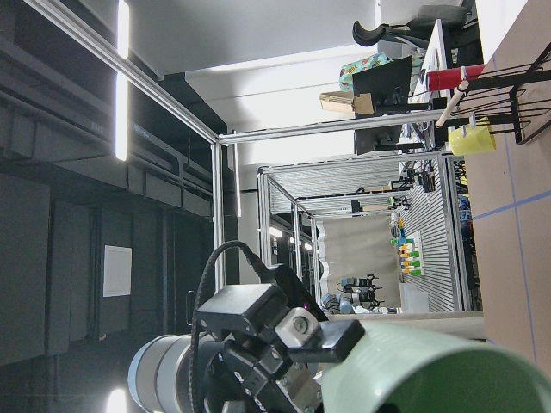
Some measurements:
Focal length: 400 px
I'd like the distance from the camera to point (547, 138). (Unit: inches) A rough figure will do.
31 in

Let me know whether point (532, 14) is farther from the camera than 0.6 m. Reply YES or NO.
YES

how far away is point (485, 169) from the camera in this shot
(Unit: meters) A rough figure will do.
1.19 m

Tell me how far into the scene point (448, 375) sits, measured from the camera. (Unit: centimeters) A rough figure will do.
26 cm

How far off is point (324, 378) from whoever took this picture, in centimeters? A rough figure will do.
22 cm

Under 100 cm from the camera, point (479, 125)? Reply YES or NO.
YES

